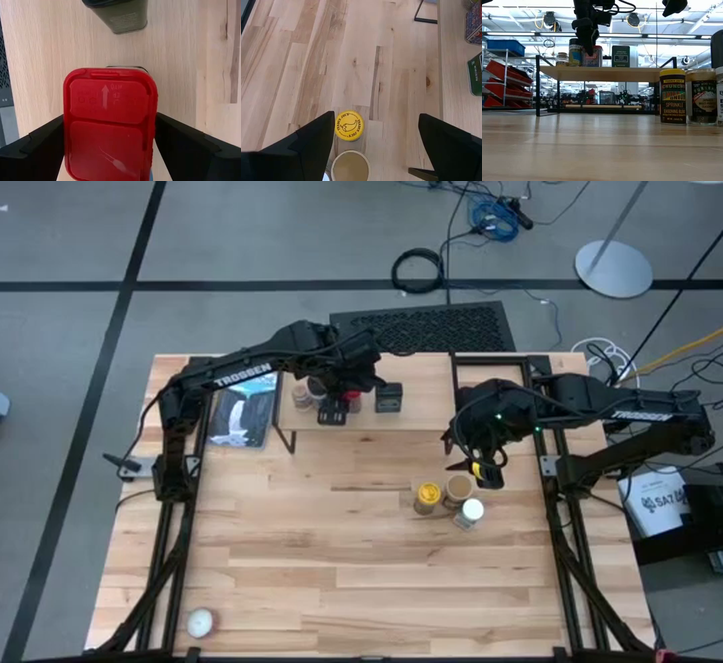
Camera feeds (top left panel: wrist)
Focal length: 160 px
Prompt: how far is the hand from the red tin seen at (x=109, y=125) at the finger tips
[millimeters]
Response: Estimated at 29 mm.

